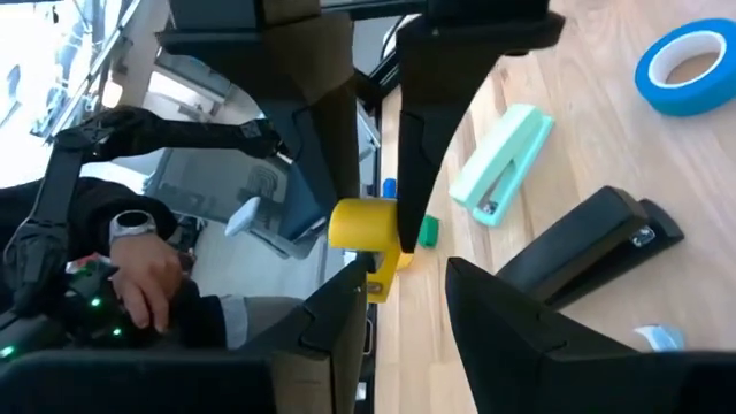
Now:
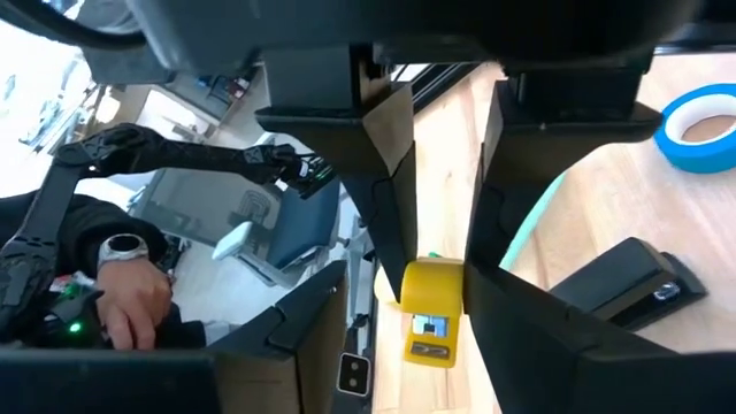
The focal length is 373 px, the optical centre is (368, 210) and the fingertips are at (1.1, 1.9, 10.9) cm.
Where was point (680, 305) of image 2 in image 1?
[657, 249]
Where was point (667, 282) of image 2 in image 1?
[643, 228]
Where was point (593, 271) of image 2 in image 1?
[571, 222]
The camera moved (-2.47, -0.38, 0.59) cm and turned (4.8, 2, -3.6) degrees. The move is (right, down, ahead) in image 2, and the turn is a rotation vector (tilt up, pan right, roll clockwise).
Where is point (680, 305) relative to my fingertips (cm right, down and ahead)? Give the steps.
Same point in image 1: (657, 249)
Lens distortion: small
Without the rotation = (657, 249) rotated by (-4.8, -2, 3.6) degrees = (637, 297)
Disparity in x = 637 - 680 = -43 px
Pixels from centre = 637 - 368 = 269 px
Depth = (focal length * move right - pixels from centre * move ahead) / disparity = (373 * (-2.47) - 269 * 0.59) / (-43) = (-921.31 - 158.71) / (-43) = -1080.02 / (-43) = 25.1 cm
Right of the camera: about 21.2 cm
Down from the camera: about 6.5 cm
Offset = (right, down, depth) - fingertips = (21.2, 6.5, 25.1) - (1.1, 1.9, 10.9) = (20.1, 4.6, 14.2) cm
Between the fingers? no
